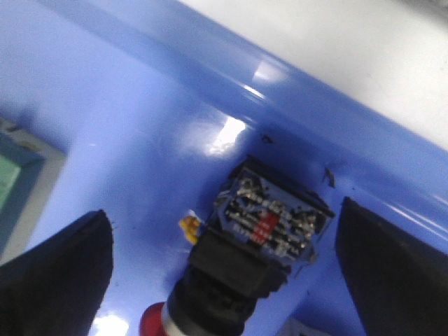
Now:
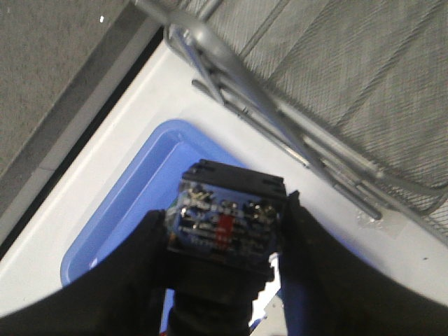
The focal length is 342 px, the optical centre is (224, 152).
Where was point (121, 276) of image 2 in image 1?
on the gripper
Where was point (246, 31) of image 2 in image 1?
out of view
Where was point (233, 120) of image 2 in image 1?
out of view
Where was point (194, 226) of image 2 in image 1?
moved
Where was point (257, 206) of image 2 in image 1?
moved
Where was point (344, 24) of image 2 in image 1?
out of view
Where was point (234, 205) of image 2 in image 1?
moved
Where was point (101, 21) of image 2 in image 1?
out of view
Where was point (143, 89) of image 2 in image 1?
out of view
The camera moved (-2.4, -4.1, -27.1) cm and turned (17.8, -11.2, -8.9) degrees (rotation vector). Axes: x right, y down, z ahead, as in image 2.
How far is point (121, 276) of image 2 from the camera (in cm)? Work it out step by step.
Same point in image 1: it moves with the camera, so can't triangulate
Depth by eye ~ 7.6 cm
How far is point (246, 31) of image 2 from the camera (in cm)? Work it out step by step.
Same point in image 1: out of view, so can't triangulate
Depth by eye ~ 28.3 cm
